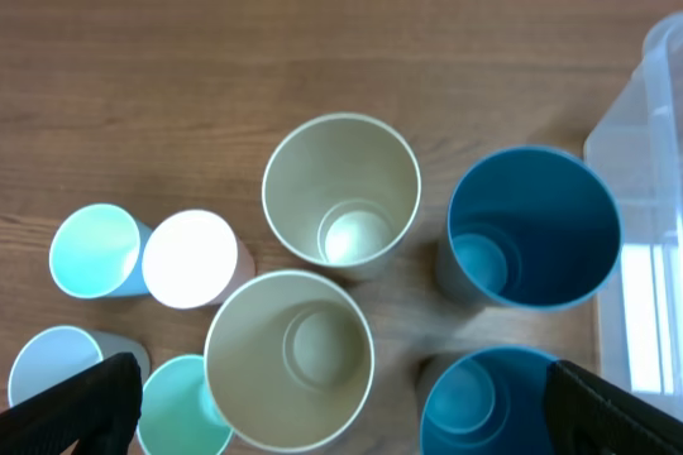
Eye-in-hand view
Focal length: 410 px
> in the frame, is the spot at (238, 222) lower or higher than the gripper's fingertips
higher
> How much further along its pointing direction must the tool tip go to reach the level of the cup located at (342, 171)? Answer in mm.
approximately 231 mm
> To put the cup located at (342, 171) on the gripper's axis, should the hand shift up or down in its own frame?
down
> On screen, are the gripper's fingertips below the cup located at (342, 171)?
yes
